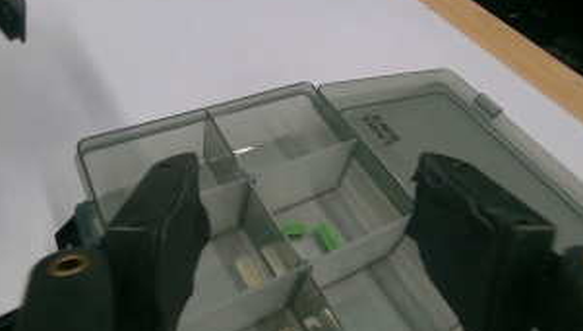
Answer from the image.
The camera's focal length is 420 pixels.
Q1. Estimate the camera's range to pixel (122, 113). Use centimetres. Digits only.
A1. 25.9

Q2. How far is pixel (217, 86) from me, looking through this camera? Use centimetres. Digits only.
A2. 29.0

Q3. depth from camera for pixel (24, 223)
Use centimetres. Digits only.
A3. 20.3

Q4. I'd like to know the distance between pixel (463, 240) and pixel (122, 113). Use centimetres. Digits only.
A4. 23.1

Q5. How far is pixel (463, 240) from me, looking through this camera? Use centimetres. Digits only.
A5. 8.0

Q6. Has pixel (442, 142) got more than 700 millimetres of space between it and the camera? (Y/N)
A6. N.

